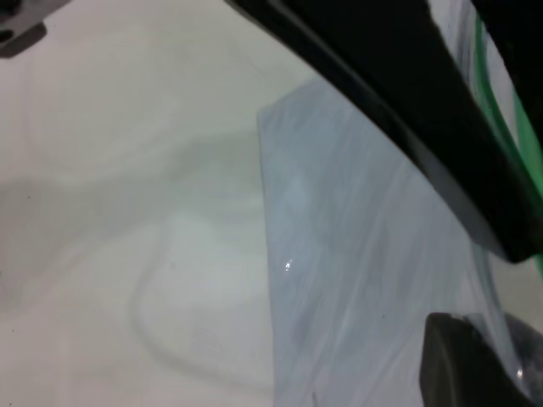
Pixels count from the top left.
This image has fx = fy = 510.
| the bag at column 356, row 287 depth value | 308 mm |
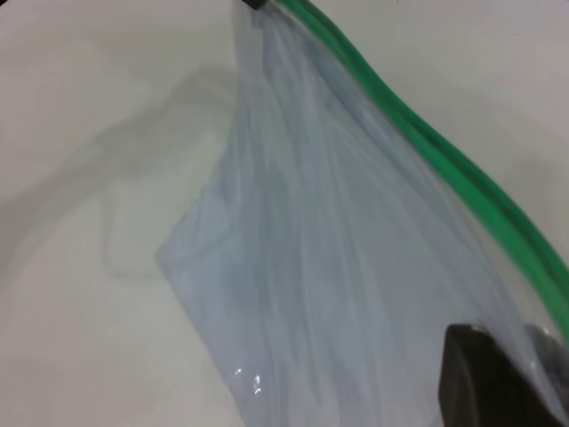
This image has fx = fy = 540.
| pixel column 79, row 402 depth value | 353 mm |
